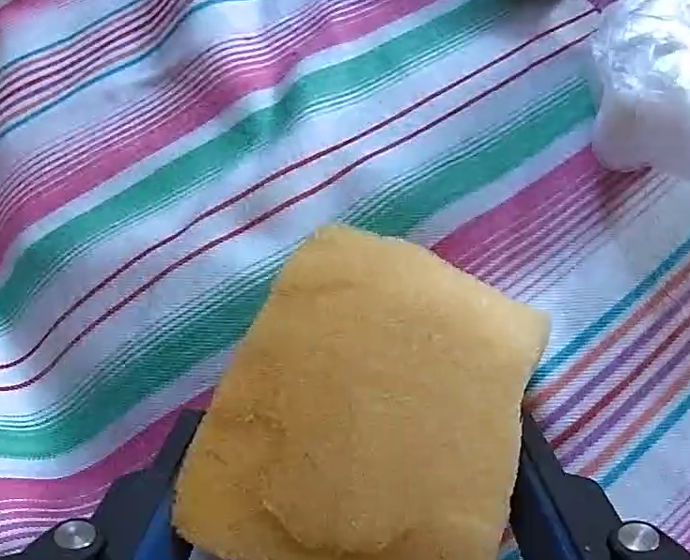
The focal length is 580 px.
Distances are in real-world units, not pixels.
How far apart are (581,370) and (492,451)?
0.05m

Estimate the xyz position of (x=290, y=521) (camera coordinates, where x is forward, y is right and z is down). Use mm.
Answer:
(84, -8, 37)

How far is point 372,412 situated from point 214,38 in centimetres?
13.0

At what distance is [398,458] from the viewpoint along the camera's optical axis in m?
0.09

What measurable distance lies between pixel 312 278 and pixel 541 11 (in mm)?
130

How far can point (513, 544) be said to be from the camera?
0.11 meters

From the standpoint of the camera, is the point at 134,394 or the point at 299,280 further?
the point at 134,394

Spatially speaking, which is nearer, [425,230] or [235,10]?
[425,230]

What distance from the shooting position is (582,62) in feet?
0.52

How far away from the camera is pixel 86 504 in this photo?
0.12 metres

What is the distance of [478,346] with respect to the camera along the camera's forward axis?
9.6cm

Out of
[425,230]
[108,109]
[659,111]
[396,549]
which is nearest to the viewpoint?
[396,549]

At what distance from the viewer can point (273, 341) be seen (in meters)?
0.10

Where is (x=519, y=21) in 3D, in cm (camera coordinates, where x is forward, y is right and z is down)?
(16.5, 5.6, -8.3)

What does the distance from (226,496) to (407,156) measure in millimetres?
99

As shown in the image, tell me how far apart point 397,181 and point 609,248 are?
58 millimetres

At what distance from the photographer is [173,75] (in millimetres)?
164

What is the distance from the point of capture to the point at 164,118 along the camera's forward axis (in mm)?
159

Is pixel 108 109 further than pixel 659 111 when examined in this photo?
Yes

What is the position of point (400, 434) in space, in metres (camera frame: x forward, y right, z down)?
(0.089, 0.009, 0.024)

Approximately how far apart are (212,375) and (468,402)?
65mm

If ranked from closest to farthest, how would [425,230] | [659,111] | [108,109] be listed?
[659,111] < [425,230] < [108,109]

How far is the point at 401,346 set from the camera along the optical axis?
0.09 metres
